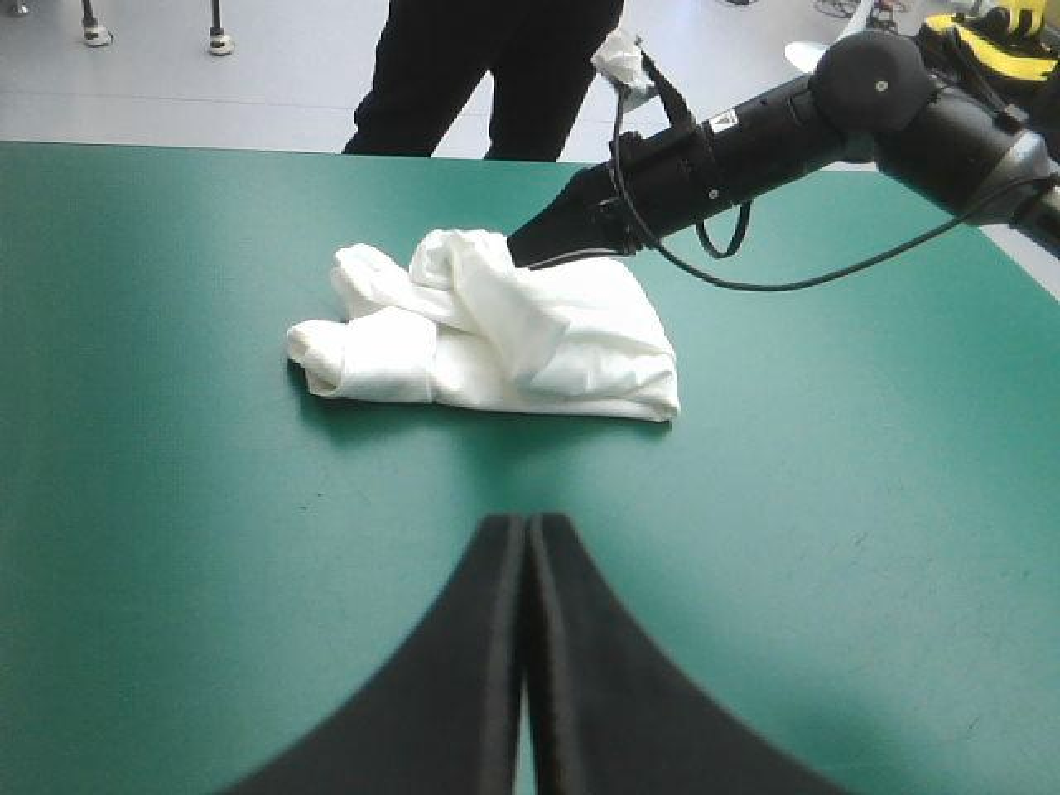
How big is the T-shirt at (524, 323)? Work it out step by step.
Actual span ≈ 24.8 cm
Opposite edges: (345, 310), (665, 334)
Span in pixels = √((665 - 345)² + (334 - 310)²) = 321 px
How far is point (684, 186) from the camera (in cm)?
48.1
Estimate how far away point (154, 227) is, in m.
0.686
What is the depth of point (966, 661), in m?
0.526
